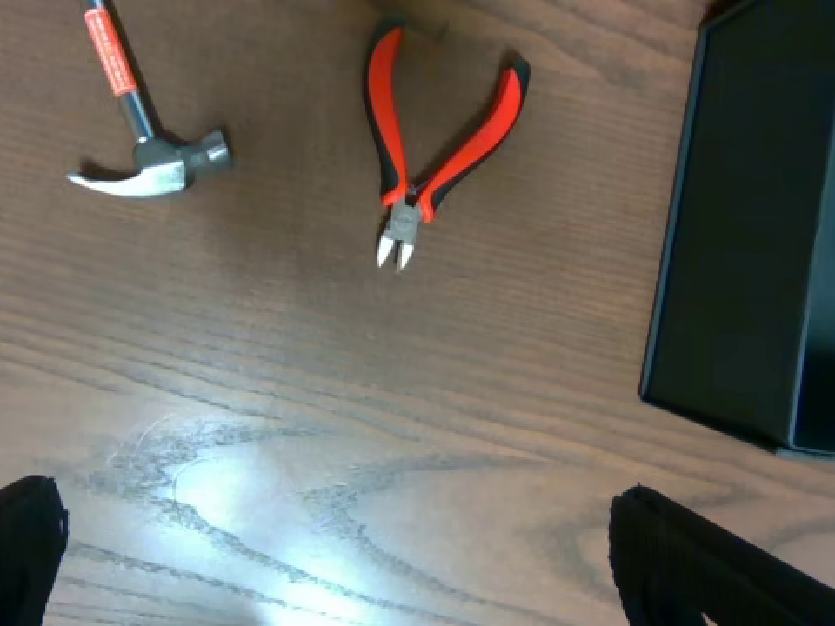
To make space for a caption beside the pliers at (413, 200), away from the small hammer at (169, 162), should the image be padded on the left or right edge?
right
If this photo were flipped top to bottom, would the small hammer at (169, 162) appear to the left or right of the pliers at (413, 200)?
left
